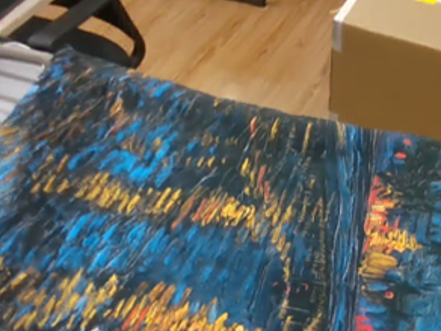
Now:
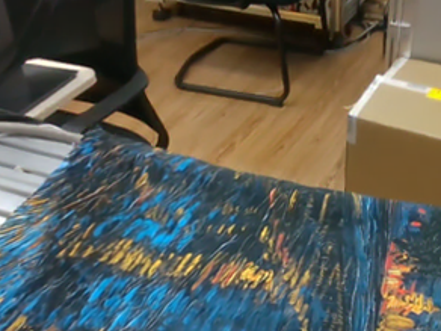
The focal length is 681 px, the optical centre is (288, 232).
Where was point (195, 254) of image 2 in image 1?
[174, 189]
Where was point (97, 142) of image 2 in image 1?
[67, 64]
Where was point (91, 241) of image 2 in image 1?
[65, 174]
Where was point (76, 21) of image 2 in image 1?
out of view
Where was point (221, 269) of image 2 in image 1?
[201, 205]
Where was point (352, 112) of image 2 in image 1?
[338, 17]
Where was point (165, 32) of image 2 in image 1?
out of view
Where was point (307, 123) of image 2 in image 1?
[290, 25]
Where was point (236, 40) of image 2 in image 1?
out of view
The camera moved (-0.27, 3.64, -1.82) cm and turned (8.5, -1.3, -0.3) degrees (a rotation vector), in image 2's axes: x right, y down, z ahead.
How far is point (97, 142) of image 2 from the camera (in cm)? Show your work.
Match in image 1: (67, 64)
Lens distortion: small
Corrected for the turn = (67, 64) rotated by (-8.5, 1.3, 0.3) degrees = (90, 168)
Parallax in y = 168 − 142 = 26 px
Pixels from centre = 168 − 232 = -64 px
Depth = (focal length × move down − pixels from centre × move ahead) ÷ parallax = (681 × 3.64 − (-64) × (-1.82)) ÷ 26 = (2478.84 − 116.48) ÷ 26 = 2362.36 ÷ 26 = 90.9 cm
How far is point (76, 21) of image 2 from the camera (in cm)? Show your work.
Match in image 1: out of view, so can't triangulate
Depth ≈ 126.8 cm
